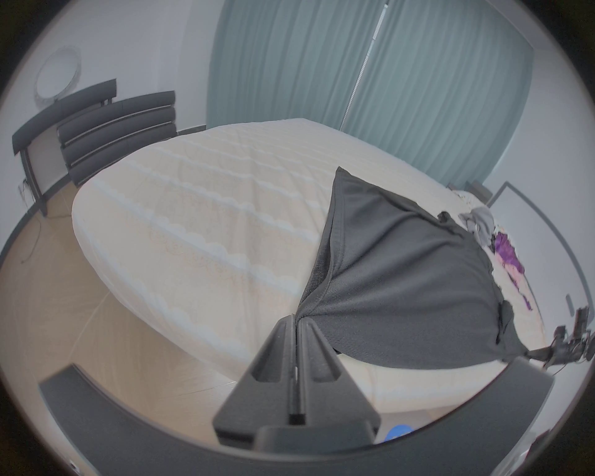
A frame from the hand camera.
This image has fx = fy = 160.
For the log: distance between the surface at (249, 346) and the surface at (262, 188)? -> About 0.218 m
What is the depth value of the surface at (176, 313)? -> About 0.113 m
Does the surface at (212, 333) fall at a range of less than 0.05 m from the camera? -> No
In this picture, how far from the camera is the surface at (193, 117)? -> About 1.402 m
